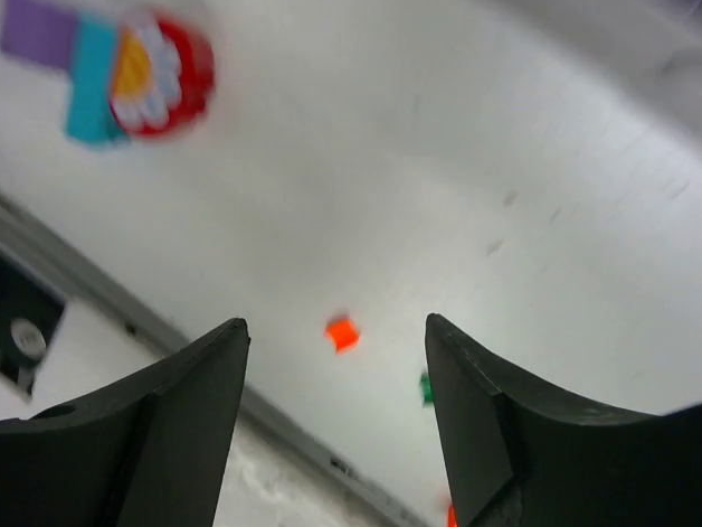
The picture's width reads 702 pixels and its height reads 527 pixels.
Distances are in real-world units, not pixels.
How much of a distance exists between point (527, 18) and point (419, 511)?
0.311 m

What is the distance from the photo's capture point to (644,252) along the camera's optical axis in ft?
0.743

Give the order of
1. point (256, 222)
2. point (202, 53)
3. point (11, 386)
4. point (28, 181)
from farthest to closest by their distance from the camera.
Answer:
point (11, 386), point (28, 181), point (256, 222), point (202, 53)

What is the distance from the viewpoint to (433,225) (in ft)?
0.813

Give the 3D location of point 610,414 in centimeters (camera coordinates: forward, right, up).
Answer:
(6.5, 3.9, -2.3)

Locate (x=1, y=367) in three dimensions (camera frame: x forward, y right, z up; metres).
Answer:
(0.360, -0.288, -0.086)

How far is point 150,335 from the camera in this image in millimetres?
318

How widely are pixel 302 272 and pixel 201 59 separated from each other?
0.131m

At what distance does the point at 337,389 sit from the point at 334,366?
1.8 cm

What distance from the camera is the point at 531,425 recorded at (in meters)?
0.061

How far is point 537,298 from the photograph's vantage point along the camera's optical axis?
246 millimetres

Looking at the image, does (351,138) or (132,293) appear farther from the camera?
(132,293)

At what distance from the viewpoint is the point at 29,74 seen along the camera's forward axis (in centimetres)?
27.9

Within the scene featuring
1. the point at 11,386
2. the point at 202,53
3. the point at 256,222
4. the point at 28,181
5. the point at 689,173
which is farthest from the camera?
the point at 11,386

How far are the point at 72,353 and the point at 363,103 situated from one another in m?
0.287

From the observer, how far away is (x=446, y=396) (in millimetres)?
116

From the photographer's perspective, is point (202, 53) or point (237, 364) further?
point (202, 53)

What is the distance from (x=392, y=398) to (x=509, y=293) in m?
0.102

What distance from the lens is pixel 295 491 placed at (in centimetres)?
32.6

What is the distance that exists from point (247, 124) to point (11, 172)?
184mm

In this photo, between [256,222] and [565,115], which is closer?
[565,115]

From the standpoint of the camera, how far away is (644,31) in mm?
197

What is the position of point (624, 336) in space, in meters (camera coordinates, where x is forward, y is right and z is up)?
(0.241, 0.151, -0.040)
